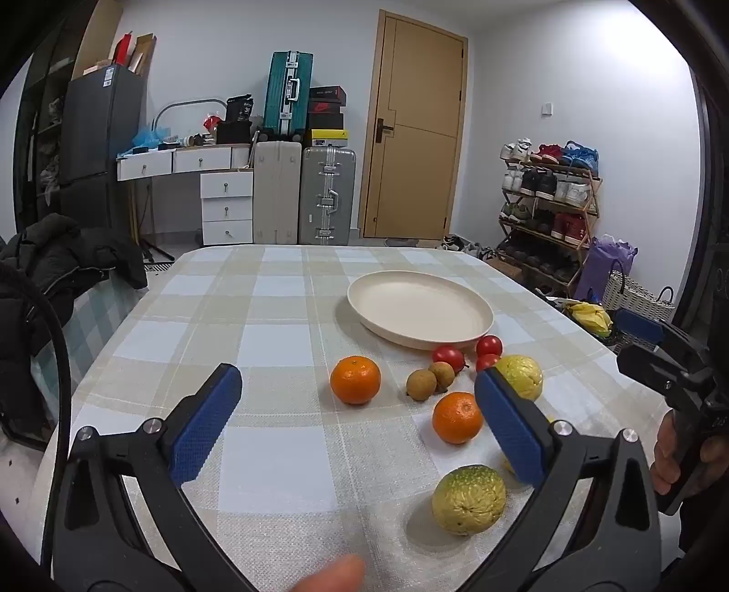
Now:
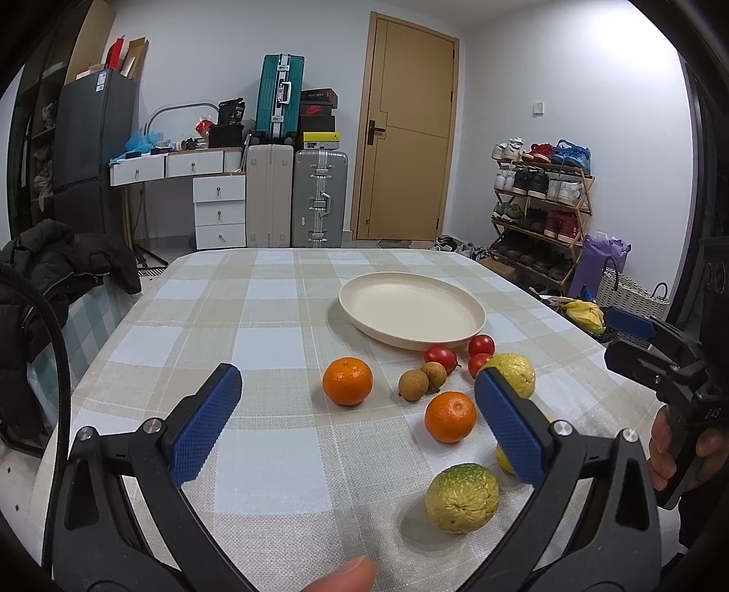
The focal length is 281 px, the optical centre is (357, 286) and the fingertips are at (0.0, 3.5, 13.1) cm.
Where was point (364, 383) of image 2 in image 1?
[372, 382]
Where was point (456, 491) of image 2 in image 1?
[464, 493]
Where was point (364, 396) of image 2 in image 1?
[372, 395]
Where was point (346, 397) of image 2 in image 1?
[354, 396]
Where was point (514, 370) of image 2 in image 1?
[522, 372]
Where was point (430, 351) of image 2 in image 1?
[438, 351]
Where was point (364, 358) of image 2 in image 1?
[372, 356]
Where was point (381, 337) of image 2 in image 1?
[389, 336]
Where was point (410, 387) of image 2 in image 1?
[418, 387]
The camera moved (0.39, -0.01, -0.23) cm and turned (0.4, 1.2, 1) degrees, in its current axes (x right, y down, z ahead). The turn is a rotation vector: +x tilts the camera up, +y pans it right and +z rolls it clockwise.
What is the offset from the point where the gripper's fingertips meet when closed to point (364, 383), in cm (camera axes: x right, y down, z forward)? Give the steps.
Same point in image 1: (372, 382)
Lens distortion: small
Corrected for the turn = (372, 382) rotated by (-0.4, -1.2, -1) degrees = (368, 384)
Disparity in x = 368 - 364 = 4 px, too small to triangulate
Estimated depth ≈ 25.6 cm
Right of the camera ≈ 0.6 cm
Down from the camera ≈ 9.2 cm
From the fingertips = (right, down, depth) - fingertips = (0.6, 9.2, 25.6) - (0.0, 3.5, 13.1) = (0.6, 5.7, 12.5) cm
Between the fingers? no
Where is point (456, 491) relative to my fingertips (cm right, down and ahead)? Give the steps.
Same point in image 1: (464, 493)
Lens distortion: too large to triangulate
Estimated depth ≈ 13.3 cm
Right of the camera ≈ 6.2 cm
Down from the camera ≈ 12.8 cm
From the fingertips = (right, down, depth) - fingertips = (6.2, 12.8, 13.3) - (0.0, 3.5, 13.1) = (6.2, 9.3, 0.2) cm
Between the fingers? no
